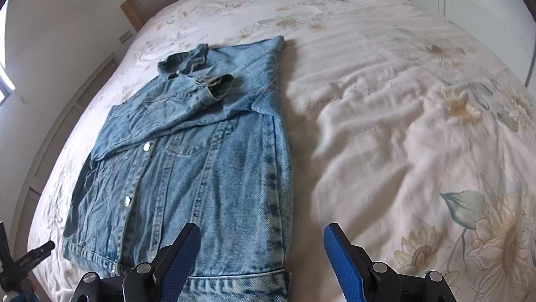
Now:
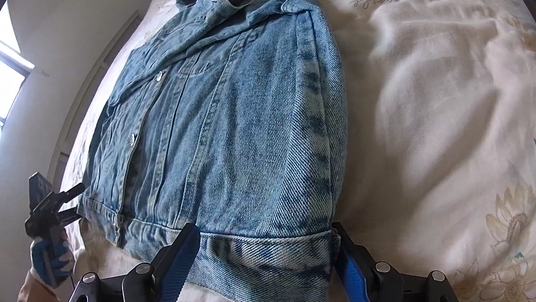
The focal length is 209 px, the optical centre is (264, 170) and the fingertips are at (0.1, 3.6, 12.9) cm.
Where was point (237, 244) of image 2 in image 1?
[229, 280]
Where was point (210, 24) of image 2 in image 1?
[194, 110]
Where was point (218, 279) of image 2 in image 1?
out of view
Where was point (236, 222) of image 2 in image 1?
[226, 268]
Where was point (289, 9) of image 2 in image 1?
[258, 110]
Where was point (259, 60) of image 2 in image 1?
[235, 155]
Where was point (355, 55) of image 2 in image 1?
[302, 154]
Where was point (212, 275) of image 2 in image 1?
out of view
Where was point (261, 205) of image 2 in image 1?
[241, 257]
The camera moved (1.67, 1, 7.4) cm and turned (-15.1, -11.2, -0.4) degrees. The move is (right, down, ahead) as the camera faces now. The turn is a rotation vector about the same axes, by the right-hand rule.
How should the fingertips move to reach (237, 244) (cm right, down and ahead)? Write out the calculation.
In image 1: (229, 280)
Lens distortion: too large to triangulate
Depth: about 9.9 cm
Right of the camera: about -1.3 cm
Down from the camera: about 3.7 cm
Offset = (right, down, depth) - fingertips = (-1.3, 3.7, 9.9) - (0.1, 3.6, 12.9) = (-1.4, 0.1, -3.0) cm
Between the fingers? maybe
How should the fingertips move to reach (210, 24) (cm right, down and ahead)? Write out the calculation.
In image 1: (194, 110)
Lens distortion: too large to triangulate
Depth: about 20.1 cm
Right of the camera: about -6.6 cm
Down from the camera: about -17.8 cm
Offset = (right, down, depth) - fingertips = (-6.6, -17.8, 20.1) - (0.1, 3.6, 12.9) = (-6.7, -21.4, 7.2) cm
Between the fingers? no
